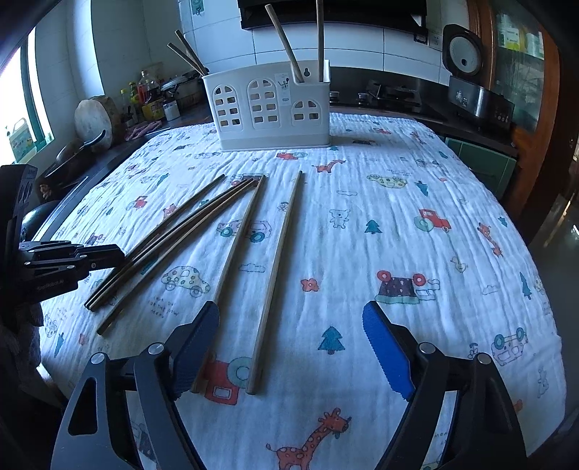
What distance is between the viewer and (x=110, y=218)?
0.848 ft

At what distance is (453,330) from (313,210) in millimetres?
164

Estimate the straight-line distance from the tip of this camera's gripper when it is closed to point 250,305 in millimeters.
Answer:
37

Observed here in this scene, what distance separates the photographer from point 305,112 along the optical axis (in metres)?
0.285

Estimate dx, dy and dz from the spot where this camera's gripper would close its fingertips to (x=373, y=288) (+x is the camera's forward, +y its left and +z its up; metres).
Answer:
(0.023, -0.060, 0.006)

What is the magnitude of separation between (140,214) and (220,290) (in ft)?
0.629

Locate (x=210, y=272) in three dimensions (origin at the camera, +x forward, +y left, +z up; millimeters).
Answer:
(175, 65, -21)

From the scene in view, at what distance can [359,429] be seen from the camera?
89mm

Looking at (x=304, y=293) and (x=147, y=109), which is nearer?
(x=304, y=293)

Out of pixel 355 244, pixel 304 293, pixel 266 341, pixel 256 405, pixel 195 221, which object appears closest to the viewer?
pixel 256 405

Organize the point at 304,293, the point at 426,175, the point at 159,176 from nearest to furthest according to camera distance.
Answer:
the point at 304,293
the point at 426,175
the point at 159,176

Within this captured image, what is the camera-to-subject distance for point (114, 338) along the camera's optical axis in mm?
134

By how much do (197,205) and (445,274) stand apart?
26.3cm

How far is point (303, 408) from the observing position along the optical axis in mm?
103

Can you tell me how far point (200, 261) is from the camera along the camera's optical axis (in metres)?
0.184

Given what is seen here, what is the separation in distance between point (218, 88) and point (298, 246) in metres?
0.279

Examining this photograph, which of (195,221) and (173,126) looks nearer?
(195,221)

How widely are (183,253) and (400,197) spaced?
23.2cm

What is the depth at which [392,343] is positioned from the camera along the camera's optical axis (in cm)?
7.3

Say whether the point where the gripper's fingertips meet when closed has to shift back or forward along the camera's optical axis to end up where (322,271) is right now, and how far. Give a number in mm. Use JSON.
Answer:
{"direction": "forward", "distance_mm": 38}

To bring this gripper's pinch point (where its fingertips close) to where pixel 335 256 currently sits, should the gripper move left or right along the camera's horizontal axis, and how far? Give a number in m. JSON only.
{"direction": "right", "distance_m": 0.036}

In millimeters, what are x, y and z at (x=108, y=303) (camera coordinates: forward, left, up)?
(159, 175, -55)

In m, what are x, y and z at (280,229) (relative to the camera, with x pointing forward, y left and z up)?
(0.202, 0.007, 0.016)

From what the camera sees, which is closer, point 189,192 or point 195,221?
point 195,221

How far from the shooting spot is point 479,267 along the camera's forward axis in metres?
0.148

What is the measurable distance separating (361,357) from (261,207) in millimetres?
168

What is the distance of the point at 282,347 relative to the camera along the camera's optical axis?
0.425 feet
